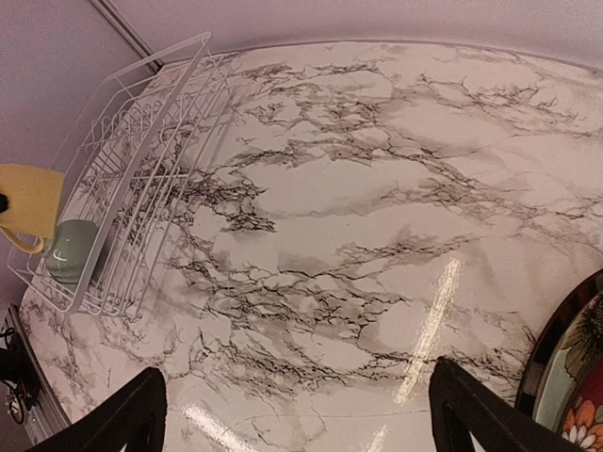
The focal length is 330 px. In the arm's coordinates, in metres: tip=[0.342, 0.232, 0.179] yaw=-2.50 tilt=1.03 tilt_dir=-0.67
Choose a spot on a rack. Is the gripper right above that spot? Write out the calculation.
Rack: pixel (135, 162)
Where the gripper would land: (381, 386)
Offset right in the picture ≈ -0.210 m
Offset up in the picture ≈ 0.214 m
Picture right, in the arm's axes = (cos(yaw), sin(yaw)) = (cos(-2.50), sin(-2.50)) = (-0.801, -0.598)
Picture up, in the arm's axes = (-sin(yaw), cos(yaw)) = (0.598, -0.801)
Move = offset right × picture right + offset up × picture up = -0.210 × (-0.801, -0.598) + 0.214 × (0.598, -0.801) = (0.296, -0.046) m
Goal = tip + move = (0.342, 0.232) + (0.296, -0.046) = (0.638, 0.186) m
Length of the move = √(0.296² + (-0.046)²) = 0.300 m
Lined up (within 0.02 m)? 0.300 ≥ 0.02, so no
